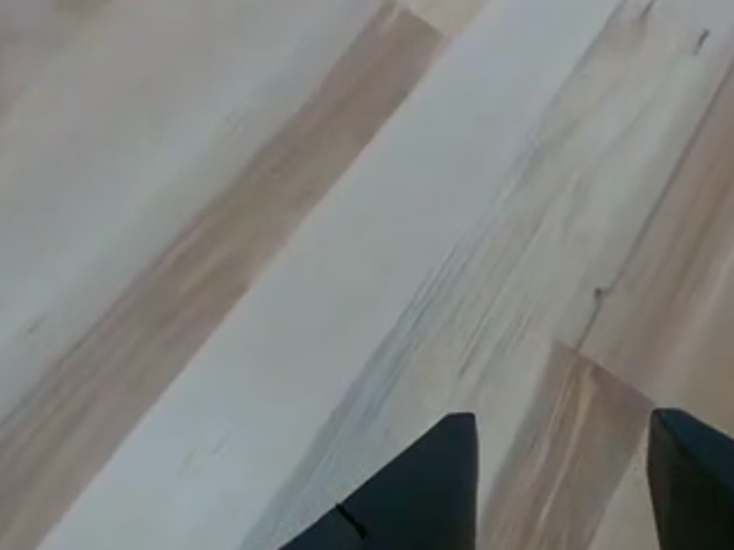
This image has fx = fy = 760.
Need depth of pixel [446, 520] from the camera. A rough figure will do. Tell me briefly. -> It's 8 centimeters away.
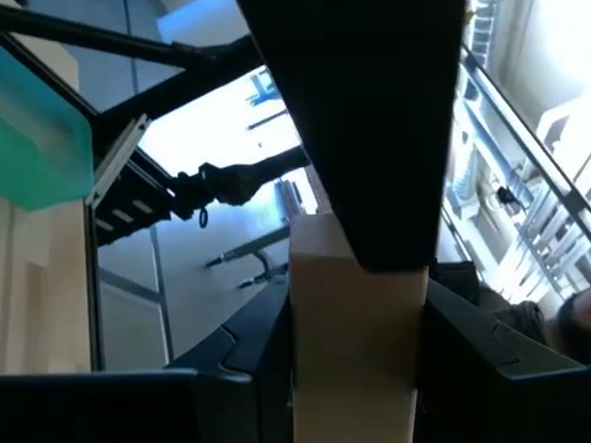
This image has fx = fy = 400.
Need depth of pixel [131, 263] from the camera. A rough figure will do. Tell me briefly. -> It's 205 centimeters away.
